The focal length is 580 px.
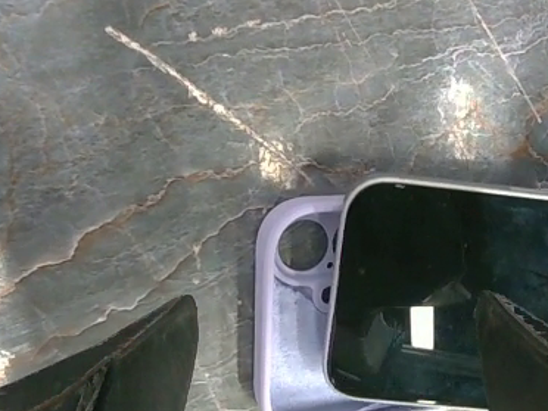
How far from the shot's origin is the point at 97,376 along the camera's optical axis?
3.76 inches

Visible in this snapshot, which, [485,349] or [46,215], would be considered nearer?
[485,349]

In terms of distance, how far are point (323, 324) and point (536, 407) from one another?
0.301 ft

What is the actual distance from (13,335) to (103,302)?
2.4cm

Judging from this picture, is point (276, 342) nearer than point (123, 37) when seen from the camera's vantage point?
No

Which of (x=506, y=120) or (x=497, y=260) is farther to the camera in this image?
(x=506, y=120)

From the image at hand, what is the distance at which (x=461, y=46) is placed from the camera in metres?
0.183

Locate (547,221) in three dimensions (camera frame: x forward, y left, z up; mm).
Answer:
(155, -77, -4)

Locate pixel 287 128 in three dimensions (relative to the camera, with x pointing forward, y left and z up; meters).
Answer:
(0.171, -0.004, 0.022)

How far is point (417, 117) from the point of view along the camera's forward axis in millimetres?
183

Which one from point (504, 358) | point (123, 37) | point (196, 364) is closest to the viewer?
point (504, 358)

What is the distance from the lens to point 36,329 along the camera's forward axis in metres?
0.161

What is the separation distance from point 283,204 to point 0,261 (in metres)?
0.076

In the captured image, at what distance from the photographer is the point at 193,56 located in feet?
0.524

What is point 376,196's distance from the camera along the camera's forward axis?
158 millimetres

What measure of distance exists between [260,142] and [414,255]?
0.055 metres

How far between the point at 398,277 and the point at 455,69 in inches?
2.83

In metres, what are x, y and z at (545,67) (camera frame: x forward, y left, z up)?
(0.195, -0.095, 0.049)

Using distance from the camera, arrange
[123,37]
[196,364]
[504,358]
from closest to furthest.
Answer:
1. [504,358]
2. [123,37]
3. [196,364]

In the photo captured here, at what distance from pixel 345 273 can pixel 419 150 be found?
0.166 feet

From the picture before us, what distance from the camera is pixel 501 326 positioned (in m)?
0.121

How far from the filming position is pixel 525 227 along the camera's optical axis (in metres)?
0.156

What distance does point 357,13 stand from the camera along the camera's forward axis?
6.73 inches
